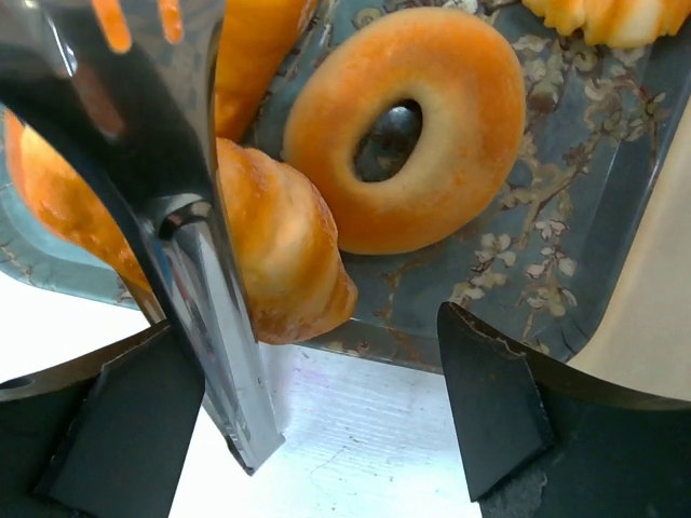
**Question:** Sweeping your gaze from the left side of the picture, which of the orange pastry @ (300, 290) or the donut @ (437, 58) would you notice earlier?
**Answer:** the orange pastry

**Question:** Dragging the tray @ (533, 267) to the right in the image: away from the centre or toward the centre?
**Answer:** away from the centre

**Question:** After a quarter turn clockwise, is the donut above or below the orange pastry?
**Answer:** below

